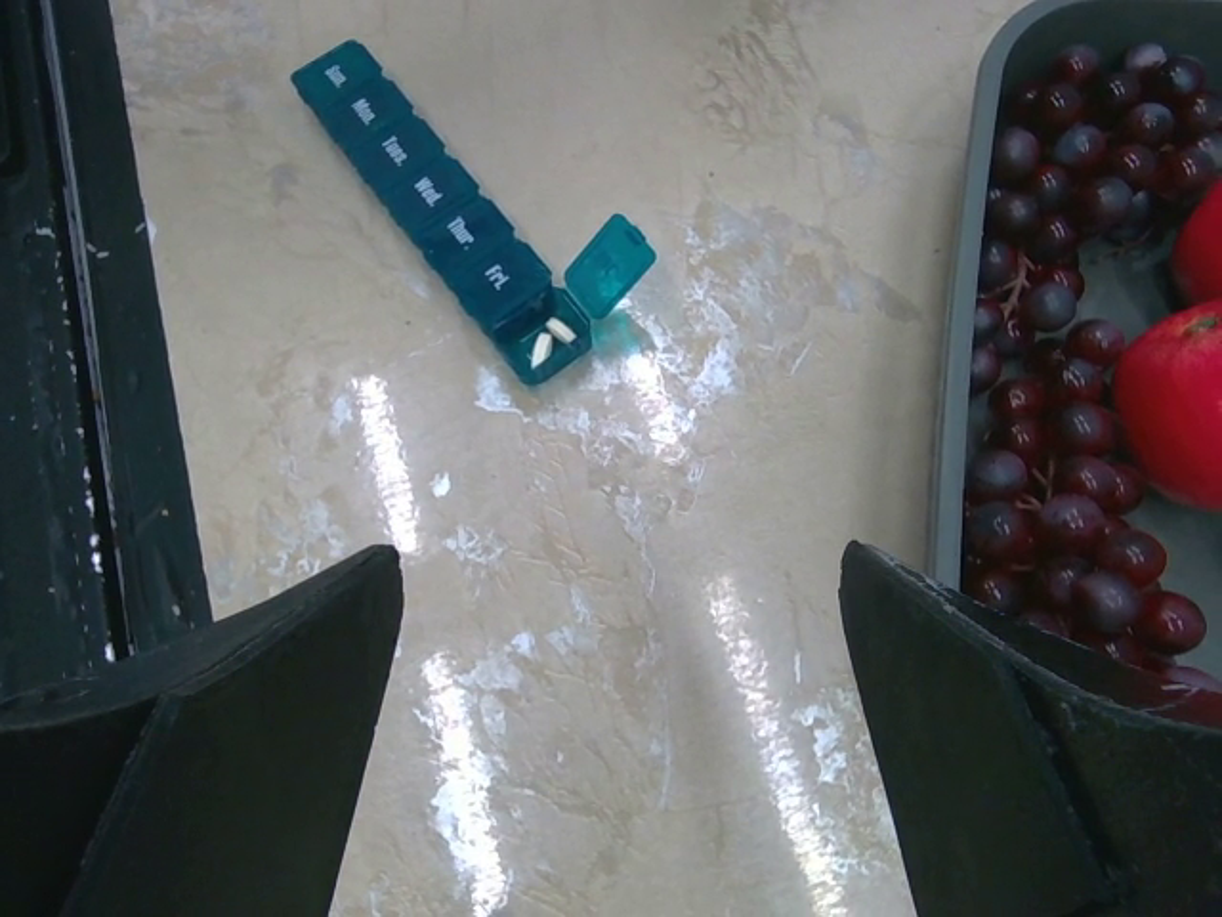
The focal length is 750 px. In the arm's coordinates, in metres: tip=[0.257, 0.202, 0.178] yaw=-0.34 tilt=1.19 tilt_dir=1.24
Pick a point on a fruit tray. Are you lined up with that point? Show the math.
Fruit tray: pixel (949, 381)
Spot straight below the gripper: (628, 638)
Gap right in the picture ≈ 0.115 m
Gap up in the picture ≈ 0.084 m
Picture right, in the arm's axes = (cos(yaw), sin(yaw)) = (cos(-0.34), sin(-0.34)) = (0.943, -0.333)
Picture up, in the arm's axes = (-sin(yaw), cos(yaw)) = (0.333, 0.943)
Move = gap right · picture right + gap up · picture up = 0.115 · (0.943, -0.333) + 0.084 · (0.333, 0.943) = (0.136, 0.041) m
Goal = tip + move = (0.257, 0.202) + (0.136, 0.041) = (0.393, 0.243) m
Distance to move = √(0.136² + 0.041²) = 0.142 m
Lined up (within 0.02 m)? 0.142 ≥ 0.02, so no
